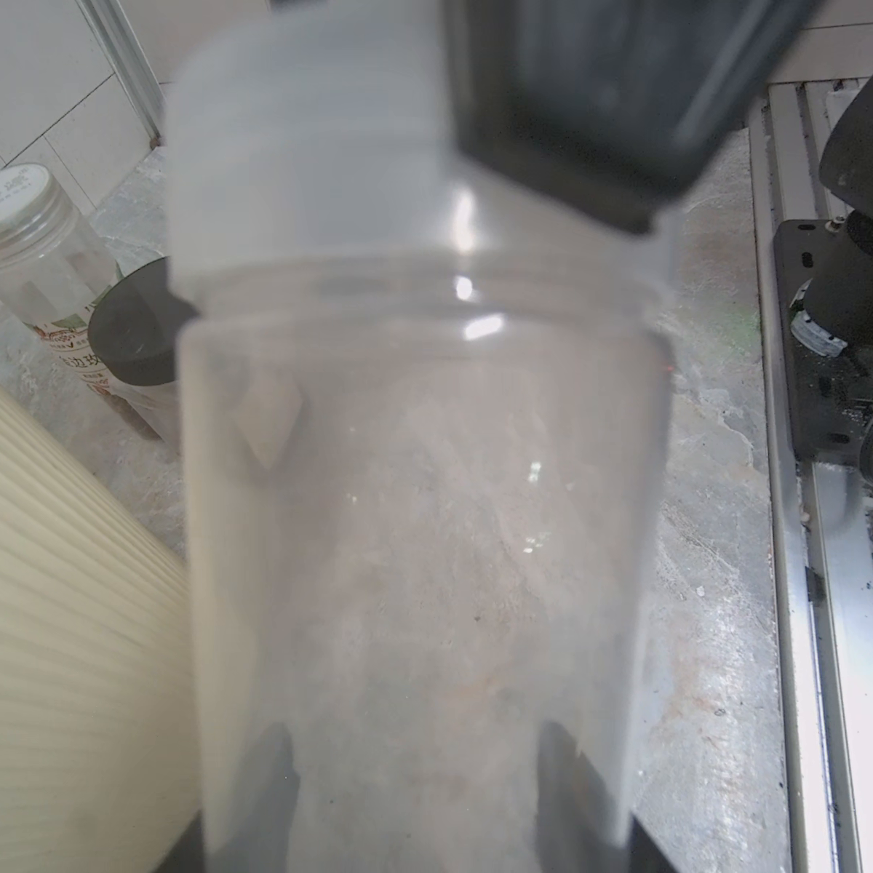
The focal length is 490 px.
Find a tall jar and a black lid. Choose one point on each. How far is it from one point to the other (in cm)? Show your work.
Tall jar: pixel (15, 228), depth ≈ 25.4 cm
Black lid: pixel (141, 316), depth ≈ 27.9 cm
Gap in the image plane ≈ 6.3 cm
Depth gap = 27.9 - 25.4 = 2.5 cm
Distance = sqrt(gap in the image plane^2 + depth gap^2) = sqrt(6.3^2 + 2.5^2) = 6.8 cm
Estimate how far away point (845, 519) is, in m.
0.264
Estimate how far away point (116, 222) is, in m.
0.569
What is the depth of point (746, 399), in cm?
31.3
